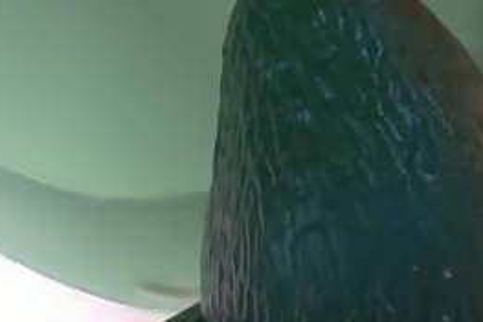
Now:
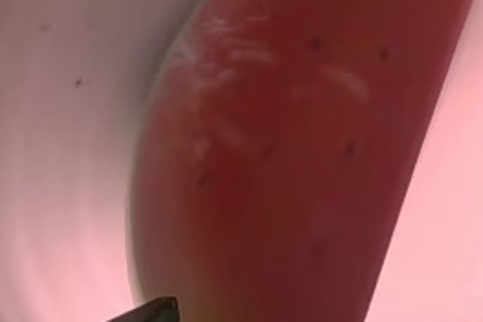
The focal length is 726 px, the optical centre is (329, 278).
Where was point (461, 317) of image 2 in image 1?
out of view
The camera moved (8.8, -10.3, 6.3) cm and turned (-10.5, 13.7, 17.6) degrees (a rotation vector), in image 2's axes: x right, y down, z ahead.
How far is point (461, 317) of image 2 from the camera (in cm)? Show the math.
Match in image 1: out of view, so can't triangulate
Depth by eye ≈ 22.0 cm
